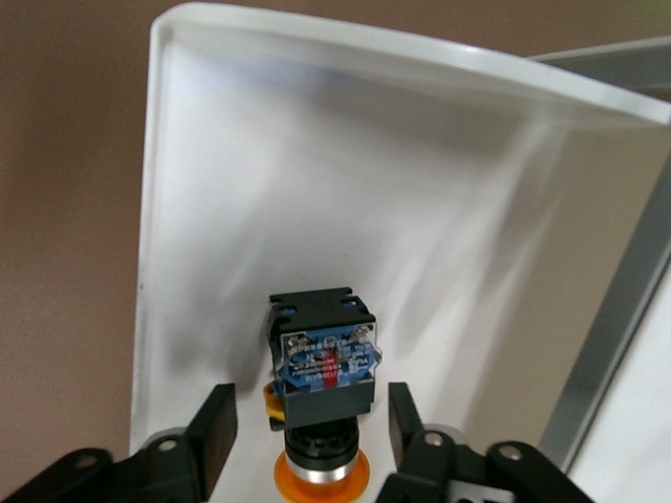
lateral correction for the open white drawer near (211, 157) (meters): left: 0.033
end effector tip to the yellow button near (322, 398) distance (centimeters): 1.3
